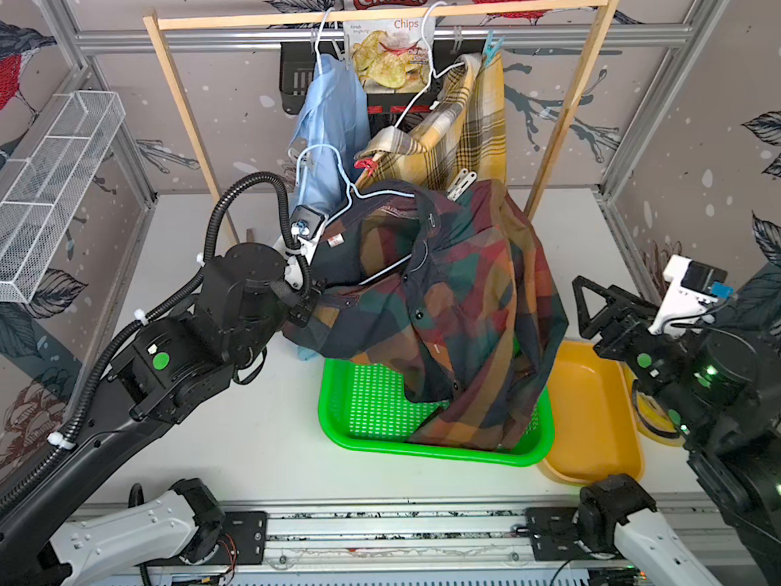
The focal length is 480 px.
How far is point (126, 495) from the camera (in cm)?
68.4
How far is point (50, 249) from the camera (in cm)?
72.8
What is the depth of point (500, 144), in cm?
94.8
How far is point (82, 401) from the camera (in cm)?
41.4
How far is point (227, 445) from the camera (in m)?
0.89
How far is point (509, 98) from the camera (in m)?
1.10
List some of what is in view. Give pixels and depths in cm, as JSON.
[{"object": "white wire mesh basket", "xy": [10, 258], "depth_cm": 71.2}, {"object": "red Chuba chips bag", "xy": [388, 56], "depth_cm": 87.6}, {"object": "teal clothespin", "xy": [491, 48], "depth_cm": 79.0}, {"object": "white hanger of yellow shirt", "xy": [456, 66], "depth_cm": 73.2}]
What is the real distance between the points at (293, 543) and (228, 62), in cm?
90.2
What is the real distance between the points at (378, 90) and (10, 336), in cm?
75.6
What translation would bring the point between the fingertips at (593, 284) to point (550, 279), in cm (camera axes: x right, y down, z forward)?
0.0, 0.8, 13.8
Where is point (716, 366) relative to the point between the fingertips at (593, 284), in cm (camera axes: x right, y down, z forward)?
1.0, 5.1, -20.3
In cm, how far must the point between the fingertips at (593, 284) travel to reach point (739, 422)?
22.6
